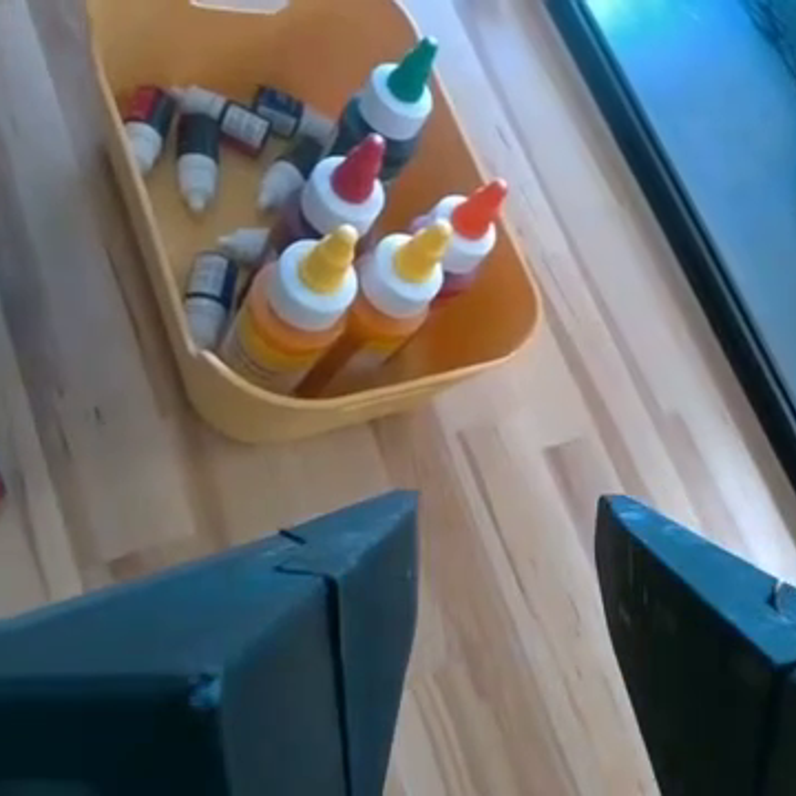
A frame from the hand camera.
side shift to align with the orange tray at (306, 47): Left by 0.08 m.
